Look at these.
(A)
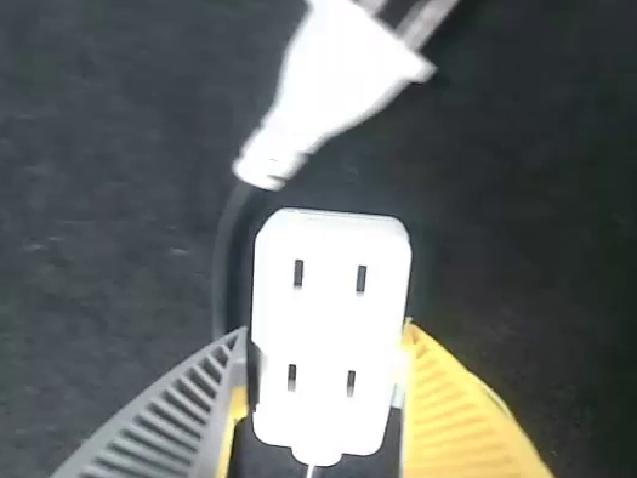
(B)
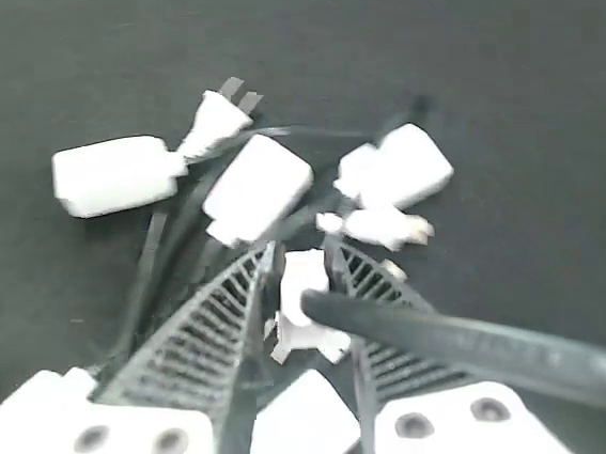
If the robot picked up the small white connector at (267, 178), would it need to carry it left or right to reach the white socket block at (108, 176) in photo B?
left
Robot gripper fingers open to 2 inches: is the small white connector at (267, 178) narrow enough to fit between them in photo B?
yes
